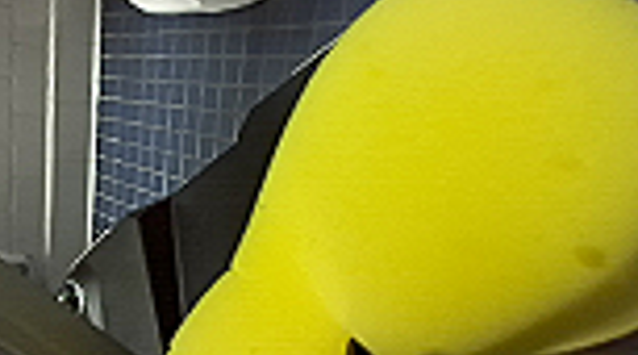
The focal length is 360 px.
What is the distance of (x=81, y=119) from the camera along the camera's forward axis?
94.7cm

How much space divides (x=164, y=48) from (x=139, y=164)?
0.280 meters

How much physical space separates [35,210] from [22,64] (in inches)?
13.82

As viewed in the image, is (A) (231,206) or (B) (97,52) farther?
(B) (97,52)

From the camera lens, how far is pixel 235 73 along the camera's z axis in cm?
69.3

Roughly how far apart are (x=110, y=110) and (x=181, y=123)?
0.924ft

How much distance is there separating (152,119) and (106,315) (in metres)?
0.501

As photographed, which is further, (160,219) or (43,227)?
(43,227)

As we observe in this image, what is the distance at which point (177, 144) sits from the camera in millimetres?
797

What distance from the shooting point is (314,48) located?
59.9 centimetres

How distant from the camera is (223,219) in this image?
1.347ft

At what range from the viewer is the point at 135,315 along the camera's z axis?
430 mm

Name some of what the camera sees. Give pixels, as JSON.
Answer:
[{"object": "bright yellow sponge", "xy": [469, 181]}]

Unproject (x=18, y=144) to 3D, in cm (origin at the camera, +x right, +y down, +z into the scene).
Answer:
(-71.1, -7.9, 85.8)

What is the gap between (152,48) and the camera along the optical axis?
0.826 meters

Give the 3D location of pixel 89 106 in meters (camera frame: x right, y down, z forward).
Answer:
(-0.603, -0.186, 0.957)

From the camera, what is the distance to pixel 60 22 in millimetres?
881

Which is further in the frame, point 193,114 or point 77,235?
point 77,235
